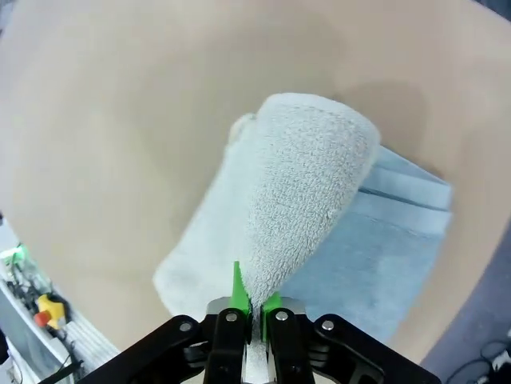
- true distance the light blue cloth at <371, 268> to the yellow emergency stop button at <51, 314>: 790 millimetres
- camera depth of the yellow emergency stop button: 594 millimetres
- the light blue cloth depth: 220 millimetres
